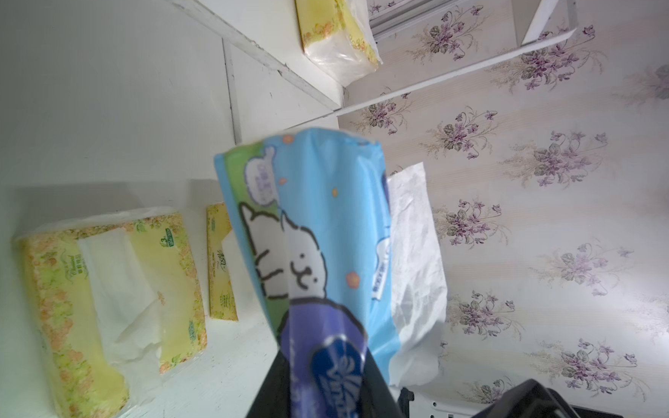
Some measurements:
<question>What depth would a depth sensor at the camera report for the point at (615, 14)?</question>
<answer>approximately 0.545 meters</answer>
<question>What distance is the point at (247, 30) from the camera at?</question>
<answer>approximately 0.154 meters</answer>
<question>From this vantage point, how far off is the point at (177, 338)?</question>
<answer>approximately 0.203 meters</answer>
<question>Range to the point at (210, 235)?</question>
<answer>approximately 0.288 meters</answer>
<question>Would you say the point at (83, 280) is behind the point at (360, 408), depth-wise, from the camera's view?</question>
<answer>yes</answer>
